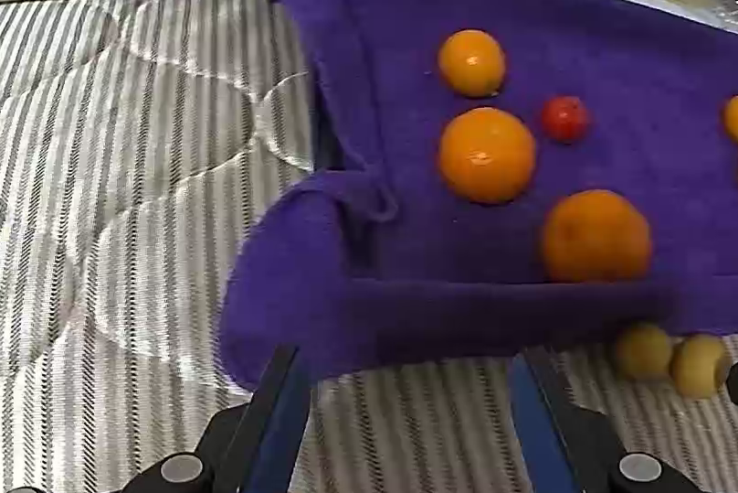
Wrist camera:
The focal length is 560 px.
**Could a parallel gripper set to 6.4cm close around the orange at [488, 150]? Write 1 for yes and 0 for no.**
1

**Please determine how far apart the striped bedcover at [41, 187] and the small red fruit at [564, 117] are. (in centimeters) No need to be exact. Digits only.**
24

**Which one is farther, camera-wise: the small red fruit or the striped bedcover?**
small red fruit

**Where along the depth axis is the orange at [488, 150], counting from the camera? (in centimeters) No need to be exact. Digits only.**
22

